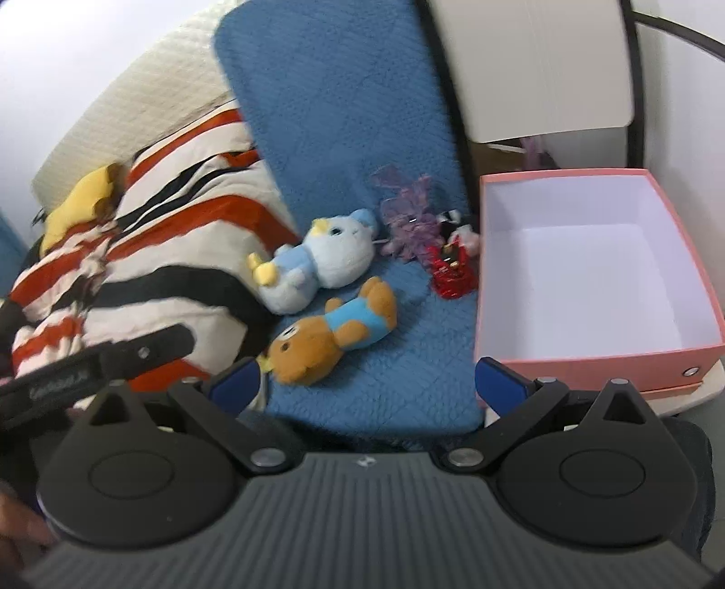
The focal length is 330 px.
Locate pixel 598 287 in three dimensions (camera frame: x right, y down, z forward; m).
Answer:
(0.358, 0.011, 0.423)

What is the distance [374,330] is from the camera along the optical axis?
1.503 feet

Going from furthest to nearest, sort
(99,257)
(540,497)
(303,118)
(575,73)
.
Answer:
(99,257) → (303,118) → (575,73) → (540,497)

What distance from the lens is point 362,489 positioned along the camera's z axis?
1.91 inches

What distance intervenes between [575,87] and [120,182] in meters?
1.570

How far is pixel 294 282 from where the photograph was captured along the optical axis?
547 mm

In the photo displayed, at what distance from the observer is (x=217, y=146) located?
835 mm

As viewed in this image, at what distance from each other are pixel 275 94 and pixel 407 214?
12.79 inches

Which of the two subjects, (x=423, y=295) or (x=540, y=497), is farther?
(x=423, y=295)

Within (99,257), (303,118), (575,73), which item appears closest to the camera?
(575,73)

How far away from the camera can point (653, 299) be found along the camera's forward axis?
36.4 centimetres

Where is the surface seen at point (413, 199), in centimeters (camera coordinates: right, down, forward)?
(8.0, -13.7, 55.0)

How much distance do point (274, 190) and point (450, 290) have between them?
476mm

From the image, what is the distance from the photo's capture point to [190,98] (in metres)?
0.964

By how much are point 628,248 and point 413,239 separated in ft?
1.293

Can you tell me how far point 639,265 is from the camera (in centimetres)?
41.2

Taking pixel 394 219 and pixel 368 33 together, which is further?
pixel 394 219

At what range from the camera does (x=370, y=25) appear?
1.305 ft

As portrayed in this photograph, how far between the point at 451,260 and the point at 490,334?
5.74 inches

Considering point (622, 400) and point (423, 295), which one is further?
point (423, 295)

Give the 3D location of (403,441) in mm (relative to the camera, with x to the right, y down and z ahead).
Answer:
(50, 214, 406)

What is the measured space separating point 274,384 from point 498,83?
57.9cm

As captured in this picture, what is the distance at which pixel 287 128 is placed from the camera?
55.0 cm
